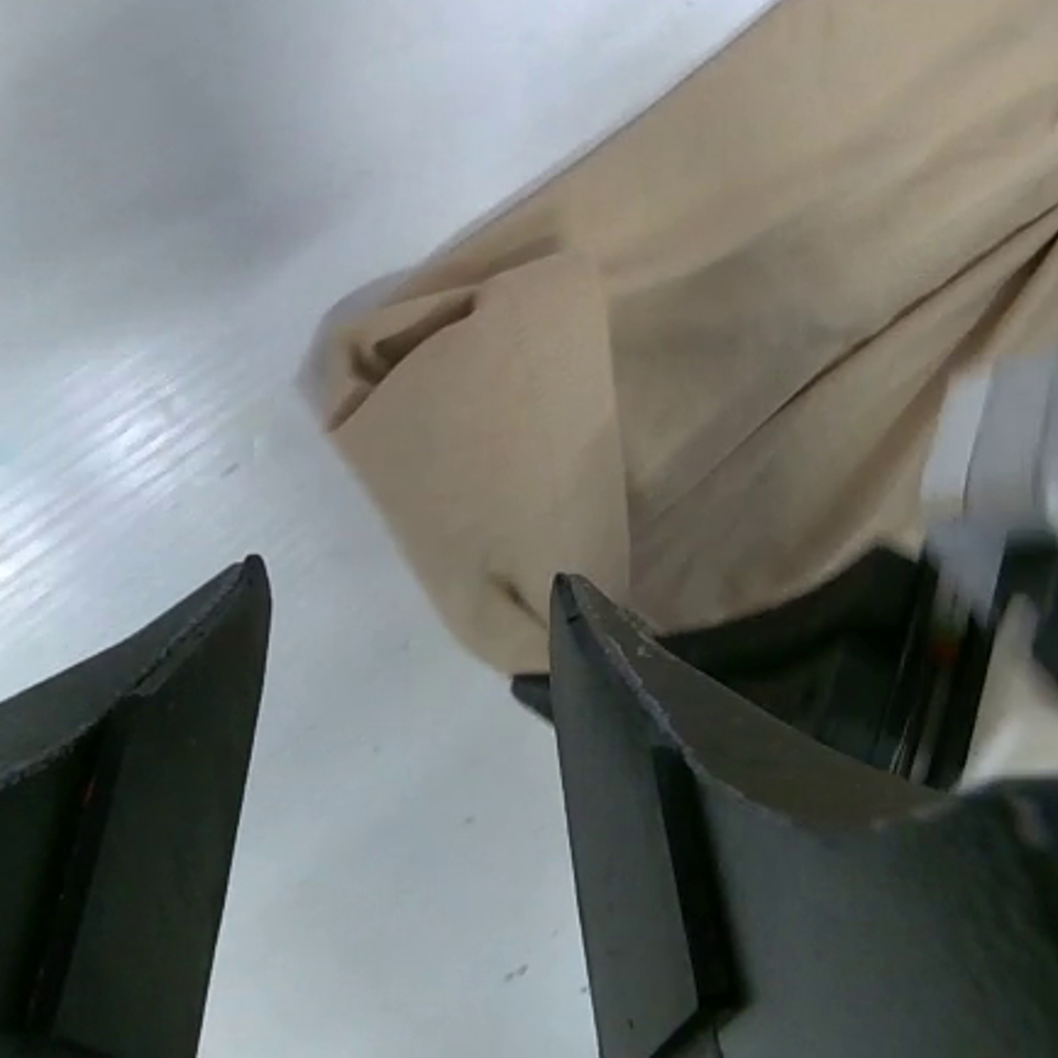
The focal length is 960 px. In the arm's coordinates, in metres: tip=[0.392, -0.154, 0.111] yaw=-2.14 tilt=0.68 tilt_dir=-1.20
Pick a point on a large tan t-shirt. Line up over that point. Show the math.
Large tan t-shirt: at (658, 387)
Where the gripper would land: (250, 423)
Offset right in the picture ≈ 0.121 m
Offset up in the picture ≈ -0.003 m
Picture right, in the arm's axes = (cos(yaw), sin(yaw)) = (cos(-2.14), sin(-2.14)) = (-0.539, -0.842)
Picture up, in the arm's axes = (-sin(yaw), cos(yaw)) = (0.842, -0.539)
Move = offset right · picture right + offset up · picture up = 0.121 · (-0.539, -0.842) + (-0.003) · (0.842, -0.539) = (-0.068, -0.100) m
New position = tip + move = (0.392, -0.154) + (-0.068, -0.100) = (0.324, -0.254) m
Distance to move = √((-0.068)² + (-0.100)²) = 0.121 m
Already lined up (within 0.02 m)? 0.121 ≥ 0.02, so no
